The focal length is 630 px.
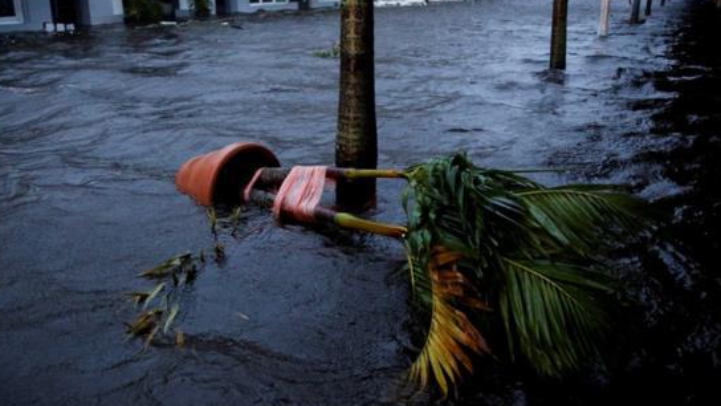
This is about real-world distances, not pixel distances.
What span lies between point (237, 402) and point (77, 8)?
25.4m

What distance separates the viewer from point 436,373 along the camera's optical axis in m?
2.92

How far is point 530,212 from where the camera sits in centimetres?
324

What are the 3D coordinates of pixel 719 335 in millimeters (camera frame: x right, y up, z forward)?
(1942, -714, 3467)

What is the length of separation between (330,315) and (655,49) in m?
17.1

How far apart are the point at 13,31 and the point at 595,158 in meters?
21.3

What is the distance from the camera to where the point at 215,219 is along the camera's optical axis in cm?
510

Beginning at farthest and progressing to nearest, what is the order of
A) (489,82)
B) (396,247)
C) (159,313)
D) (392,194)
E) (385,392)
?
(489,82) → (392,194) → (396,247) → (159,313) → (385,392)

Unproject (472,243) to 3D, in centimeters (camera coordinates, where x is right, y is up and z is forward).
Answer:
(55, -20, 310)

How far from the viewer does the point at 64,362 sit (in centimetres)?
325

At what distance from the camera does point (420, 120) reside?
910cm

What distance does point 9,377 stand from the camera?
10.2 feet

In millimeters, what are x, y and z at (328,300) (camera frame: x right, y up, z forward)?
(-204, -611, 3945)

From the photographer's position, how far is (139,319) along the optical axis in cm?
362

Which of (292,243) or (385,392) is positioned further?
(292,243)

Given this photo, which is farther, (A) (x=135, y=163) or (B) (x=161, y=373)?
(A) (x=135, y=163)

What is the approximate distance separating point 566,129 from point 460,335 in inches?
243

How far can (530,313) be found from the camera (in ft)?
9.65

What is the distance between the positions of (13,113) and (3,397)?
7.77m

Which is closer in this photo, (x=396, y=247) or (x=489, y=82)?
(x=396, y=247)

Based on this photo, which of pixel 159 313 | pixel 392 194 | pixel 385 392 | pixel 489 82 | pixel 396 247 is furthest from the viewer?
pixel 489 82

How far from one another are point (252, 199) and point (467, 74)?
9157 mm

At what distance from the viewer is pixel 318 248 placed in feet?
15.5
